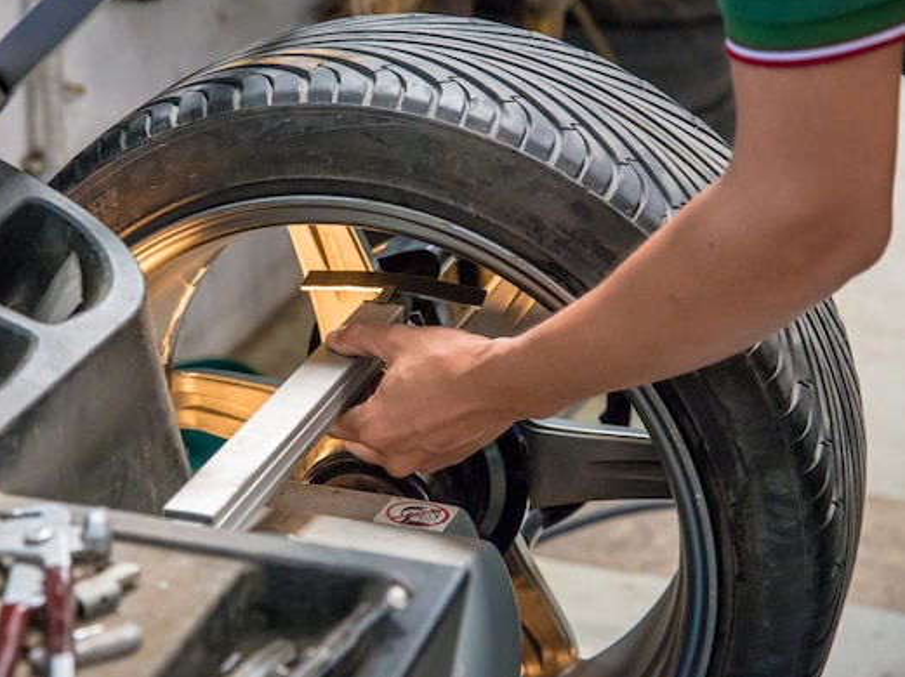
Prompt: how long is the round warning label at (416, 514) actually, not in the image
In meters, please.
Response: 0.05m.

